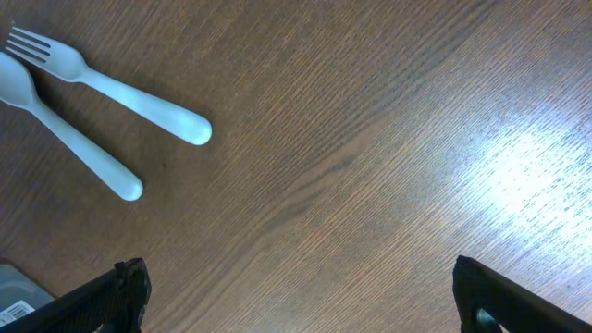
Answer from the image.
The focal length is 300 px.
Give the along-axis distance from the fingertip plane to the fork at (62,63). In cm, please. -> 16.2 centimeters
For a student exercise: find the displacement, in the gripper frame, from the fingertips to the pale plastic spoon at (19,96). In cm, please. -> left 21.2 centimeters / up 2.4 centimeters / forward 15.7 centimeters
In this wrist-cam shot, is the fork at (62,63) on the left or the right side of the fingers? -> left
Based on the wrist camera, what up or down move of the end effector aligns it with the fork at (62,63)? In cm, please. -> up 4.8 centimeters
